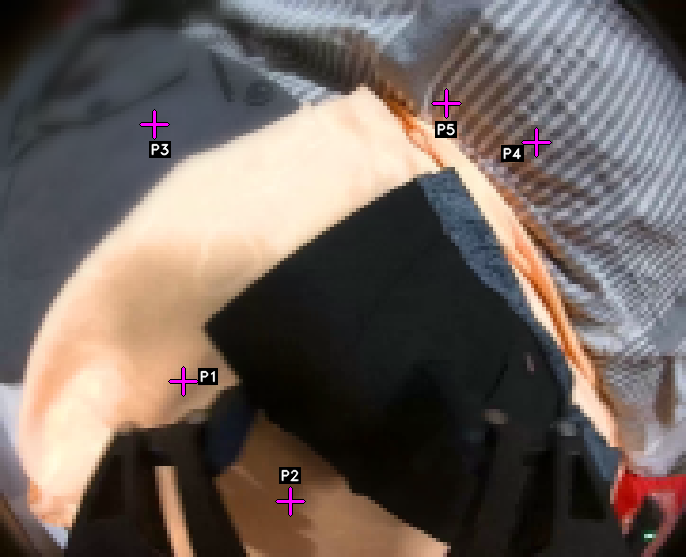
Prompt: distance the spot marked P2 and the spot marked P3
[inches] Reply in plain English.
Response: The spot marked P2 and the spot marked P3 are 10.3 inches apart.

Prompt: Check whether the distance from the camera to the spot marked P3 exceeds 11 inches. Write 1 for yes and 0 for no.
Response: 0

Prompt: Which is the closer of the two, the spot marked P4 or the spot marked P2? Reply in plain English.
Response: Of the spot marked P4 and the spot marked P2, the camera is closer to the spot marked P2.

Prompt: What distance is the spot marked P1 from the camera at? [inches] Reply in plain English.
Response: The scene depth at the spot marked P1 is 3.9 inches.

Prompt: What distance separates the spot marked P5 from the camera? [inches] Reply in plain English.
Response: The range from the camera to the spot marked P5 is 6.5 inches.

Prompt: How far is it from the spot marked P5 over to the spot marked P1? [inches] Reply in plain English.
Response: The spot marked P5 and the spot marked P1 sit about 10.3 inches from each other.

